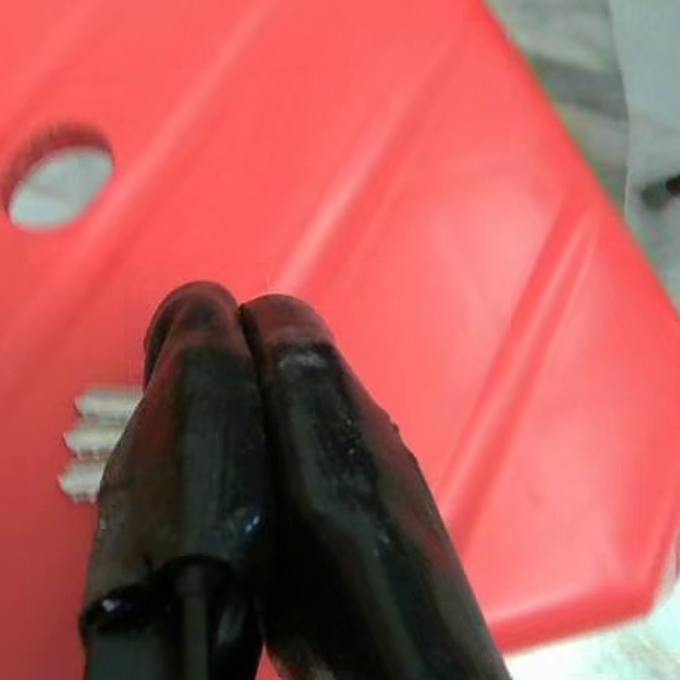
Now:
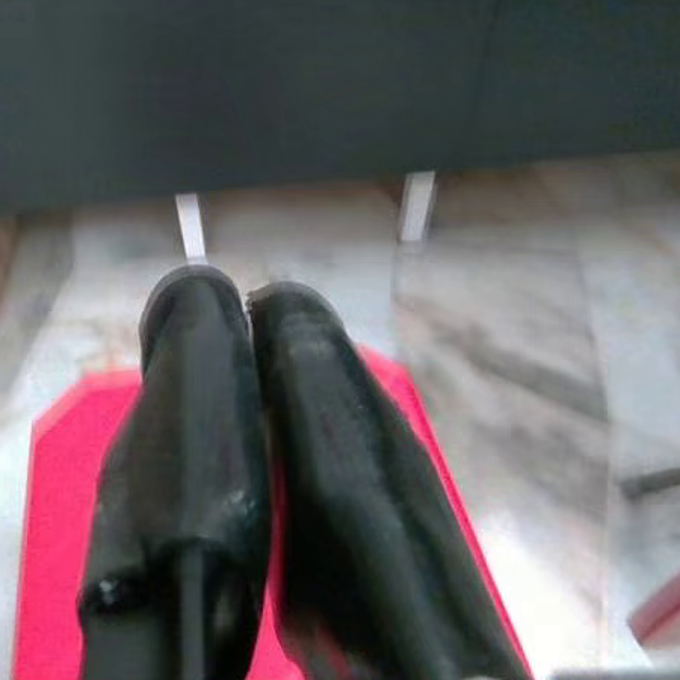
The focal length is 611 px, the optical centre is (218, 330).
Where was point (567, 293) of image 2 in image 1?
out of view
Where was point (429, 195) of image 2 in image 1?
out of view
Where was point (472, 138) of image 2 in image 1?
out of view
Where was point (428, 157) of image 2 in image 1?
out of view
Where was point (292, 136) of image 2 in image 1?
out of view
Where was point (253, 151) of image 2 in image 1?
out of view
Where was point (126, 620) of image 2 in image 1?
on the gripper
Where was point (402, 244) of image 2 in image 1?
out of view
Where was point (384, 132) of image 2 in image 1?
out of view
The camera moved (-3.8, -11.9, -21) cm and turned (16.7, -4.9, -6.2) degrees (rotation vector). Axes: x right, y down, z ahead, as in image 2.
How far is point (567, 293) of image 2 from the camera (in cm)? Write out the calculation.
Match in image 1: out of view, so can't triangulate
Depth by eye ~ 102.9 cm
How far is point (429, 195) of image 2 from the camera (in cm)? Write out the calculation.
Match in image 1: out of view, so can't triangulate
Depth by eye ~ 105.9 cm
